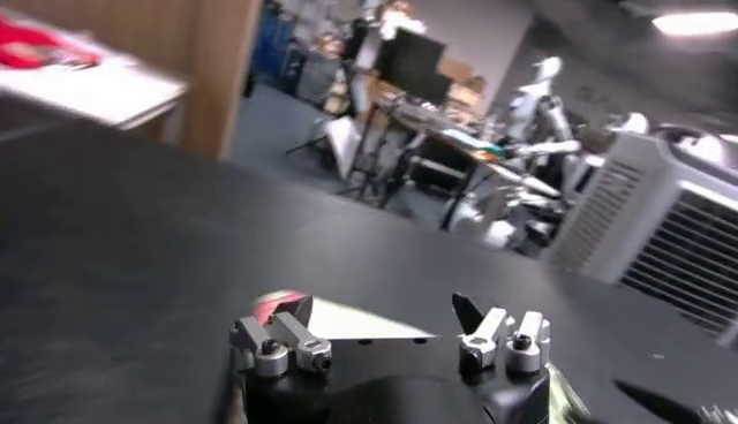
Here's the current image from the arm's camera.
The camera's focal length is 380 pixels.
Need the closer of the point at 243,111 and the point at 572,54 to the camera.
point at 243,111
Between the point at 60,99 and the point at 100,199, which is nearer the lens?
point at 100,199
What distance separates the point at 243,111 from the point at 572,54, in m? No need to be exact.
6.2
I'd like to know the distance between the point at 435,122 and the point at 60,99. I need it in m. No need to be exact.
2.4
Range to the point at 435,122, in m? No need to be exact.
2.7
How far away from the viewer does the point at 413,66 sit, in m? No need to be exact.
2.2
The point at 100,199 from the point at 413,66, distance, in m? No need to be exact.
2.0
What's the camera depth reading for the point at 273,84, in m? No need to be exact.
6.4
